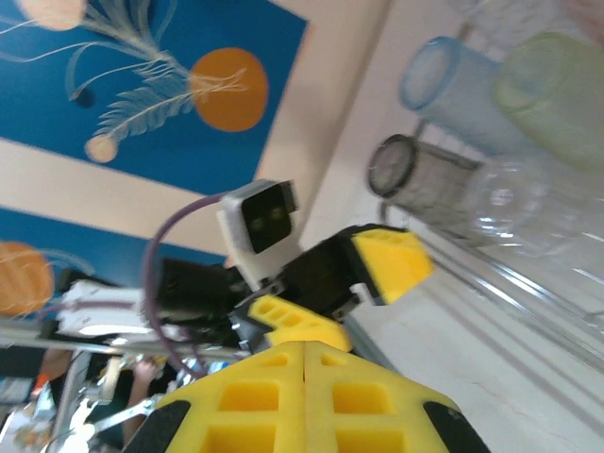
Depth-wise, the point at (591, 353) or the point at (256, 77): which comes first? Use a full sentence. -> Between the point at (591, 353) and the point at (256, 77), the lens is nearest to the point at (591, 353).
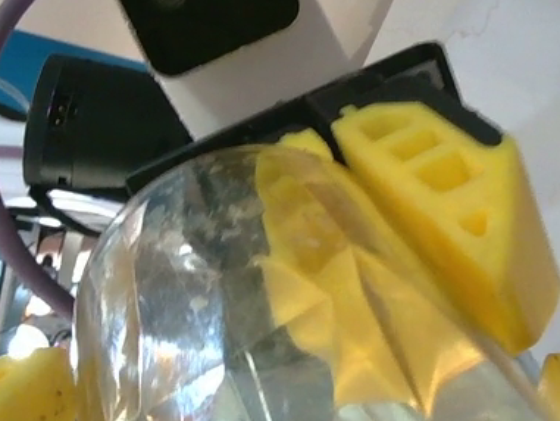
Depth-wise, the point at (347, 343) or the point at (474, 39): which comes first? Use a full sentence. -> Between the point at (347, 343) and the point at (474, 39), the lens is nearest to the point at (347, 343).
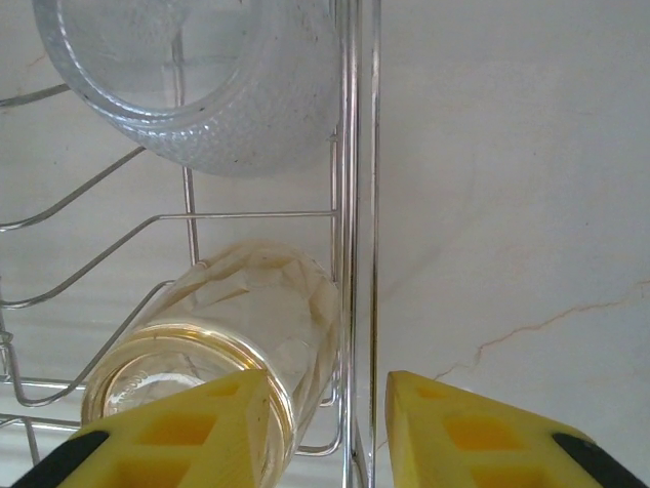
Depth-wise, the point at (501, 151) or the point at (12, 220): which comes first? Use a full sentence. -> Between the point at (501, 151) and the point at (12, 220), the lens is nearest to the point at (501, 151).
